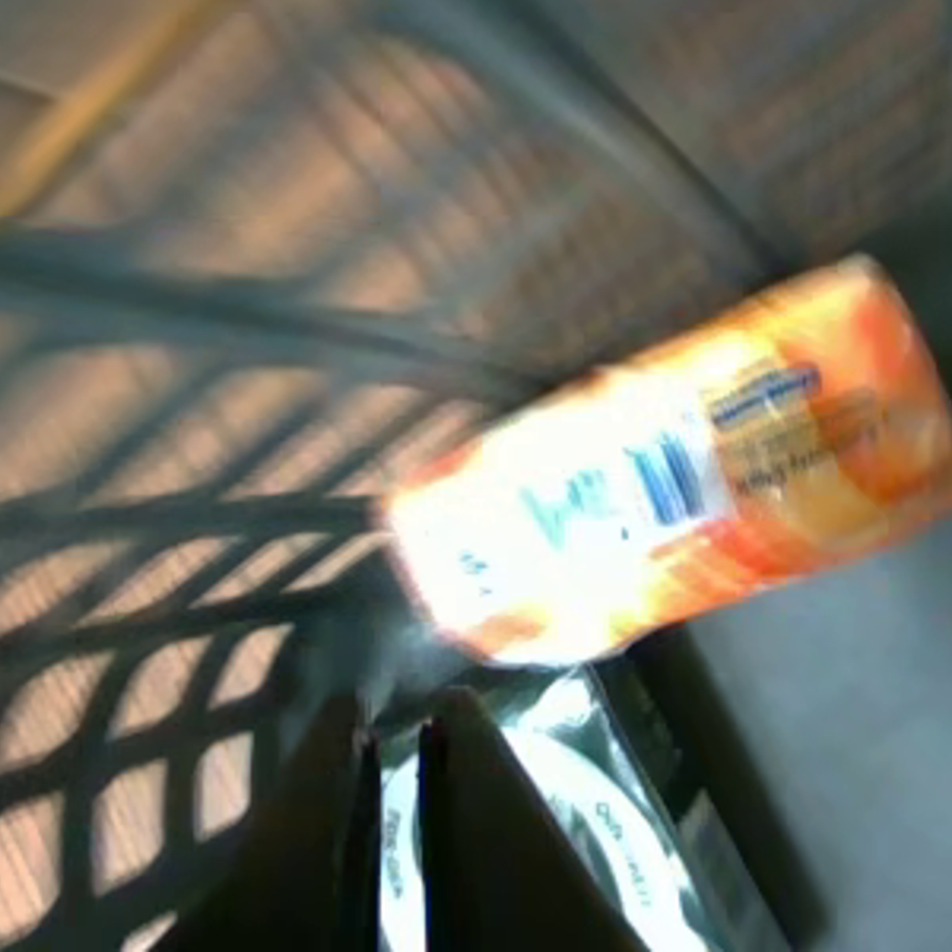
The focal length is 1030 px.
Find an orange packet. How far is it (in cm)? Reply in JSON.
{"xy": [744, 458], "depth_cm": 13.3}
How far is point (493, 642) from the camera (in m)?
0.148
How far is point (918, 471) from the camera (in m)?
0.131
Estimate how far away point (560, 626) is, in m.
0.145
